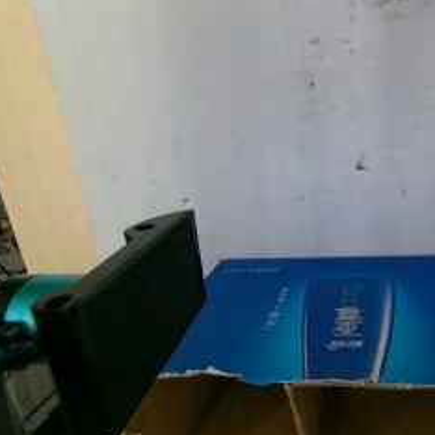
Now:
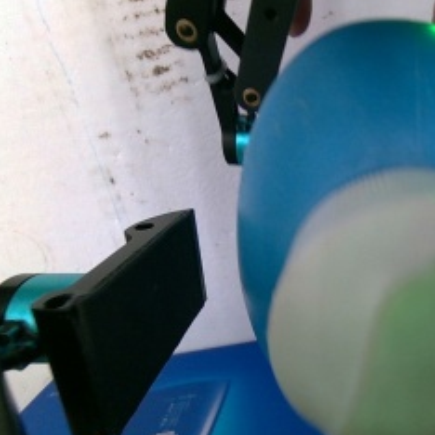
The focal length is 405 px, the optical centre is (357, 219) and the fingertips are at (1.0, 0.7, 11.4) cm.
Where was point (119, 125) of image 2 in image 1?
[331, 33]
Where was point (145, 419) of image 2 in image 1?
[325, 297]
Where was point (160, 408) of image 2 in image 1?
[336, 291]
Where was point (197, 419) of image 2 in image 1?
[376, 302]
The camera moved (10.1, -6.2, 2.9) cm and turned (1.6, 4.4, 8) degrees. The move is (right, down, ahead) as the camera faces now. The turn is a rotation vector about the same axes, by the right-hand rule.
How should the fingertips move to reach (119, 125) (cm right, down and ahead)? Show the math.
Same point in image 1: (331, 33)
Lens distortion: small
Corrected for the turn = (331, 33) rotated by (-1.6, -4.4, -8) degrees = (275, 52)
Shift in x = 275 − 119 = 156 px
Pixels from centre = 275 − 357 = -82 px
Depth = (focal length × move right − pixels from centre × move ahead) ÷ shift = (405 × 10.1 − (-82) × 2.9) ÷ 156 = (4090.5 − (-237.8)) ÷ 156 = 4328.3 ÷ 156 = 27.7 cm
Right of the camera ≈ -16.4 cm
Down from the camera ≈ -6.5 cm
Offset = (right, down, depth) − fingertips = (-16.4, -6.5, 27.7) − (1.0, 0.7, 11.4) = (-17.4, -7.2, 16.3) cm
Would closing now pinch that exact spot? no
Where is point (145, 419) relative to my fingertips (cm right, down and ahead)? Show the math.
Same point in image 1: (325, 297)
Lens distortion: small
Corrected for the turn = (325, 297) rotated by (-1.6, -4.4, -8) degrees = (305, 315)
Shift in x = 305 − 145 = 160 px
Pixels from centre = 305 − 357 = -52 px
Depth = (focal length × move right − pixels from centre × move ahead) ÷ shift = (405 × 10.1 − (-52) × 2.9) ÷ 160 = (4090.5 − (-150.8)) ÷ 160 = 4241.3 ÷ 160 = 26.5 cm
Right of the camera ≈ -14.0 cm
Down from the camera ≈ 13.2 cm
Offset = (right, down, depth) − fingertips = (-14.0, 13.2, 26.5) − (1.0, 0.7, 11.4) = (-15.0, 12.5, 15.1) cm
Would closing now pinch that exact spot? no
